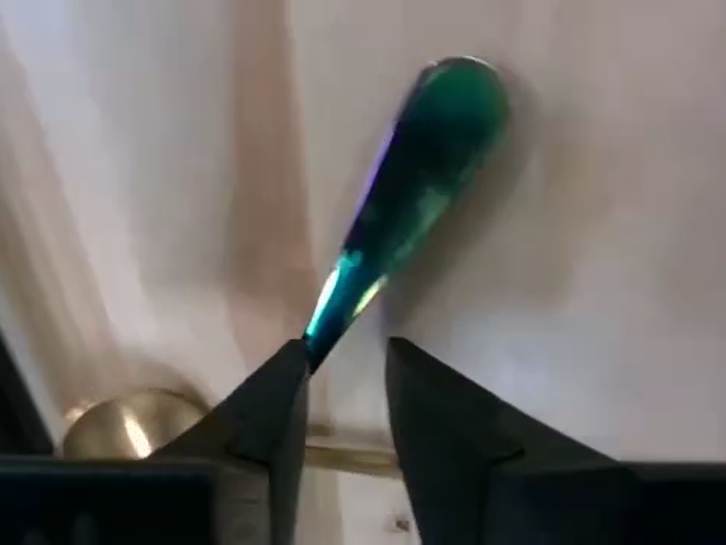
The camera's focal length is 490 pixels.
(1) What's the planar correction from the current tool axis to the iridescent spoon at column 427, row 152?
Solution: 0.9 centimeters to the right and 4.7 centimeters up.
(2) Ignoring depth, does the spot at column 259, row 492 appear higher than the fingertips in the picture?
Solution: No.
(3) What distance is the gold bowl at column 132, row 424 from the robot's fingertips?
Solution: It measures 6.0 centimeters.
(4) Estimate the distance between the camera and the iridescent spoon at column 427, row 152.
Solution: Maybe 7.8 centimeters.
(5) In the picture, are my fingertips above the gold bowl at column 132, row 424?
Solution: Yes.
